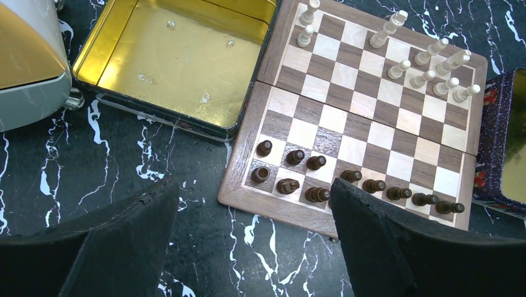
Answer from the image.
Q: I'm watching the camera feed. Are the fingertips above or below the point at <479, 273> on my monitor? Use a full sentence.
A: The fingertips appear above the point at <479, 273> in the camera image.
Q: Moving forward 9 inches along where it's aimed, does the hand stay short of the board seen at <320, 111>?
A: nope
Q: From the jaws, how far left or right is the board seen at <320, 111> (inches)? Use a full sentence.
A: The off-center distance of the board seen at <320, 111> from the gripper centerline is 2.9 inches right.
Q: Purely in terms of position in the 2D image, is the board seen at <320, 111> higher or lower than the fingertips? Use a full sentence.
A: In the 2D image, the board seen at <320, 111> appears higher than the fingertips.
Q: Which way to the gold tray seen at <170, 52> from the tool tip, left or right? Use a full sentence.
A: To reach the gold tray seen at <170, 52>, the hand has to go left.
